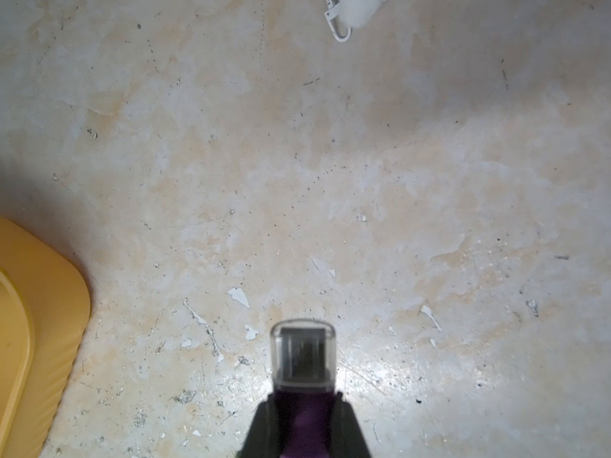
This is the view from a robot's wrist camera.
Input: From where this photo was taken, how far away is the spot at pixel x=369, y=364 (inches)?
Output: 9.5 inches.
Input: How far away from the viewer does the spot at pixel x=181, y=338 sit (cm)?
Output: 26.8 centimeters.
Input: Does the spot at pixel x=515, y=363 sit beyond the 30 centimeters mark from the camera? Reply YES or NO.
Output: NO.
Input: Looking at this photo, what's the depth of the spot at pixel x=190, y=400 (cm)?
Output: 27.2 centimeters.
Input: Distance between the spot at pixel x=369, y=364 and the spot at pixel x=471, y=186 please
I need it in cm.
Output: 13.7 centimeters.
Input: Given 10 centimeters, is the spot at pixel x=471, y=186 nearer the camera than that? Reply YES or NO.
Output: NO.
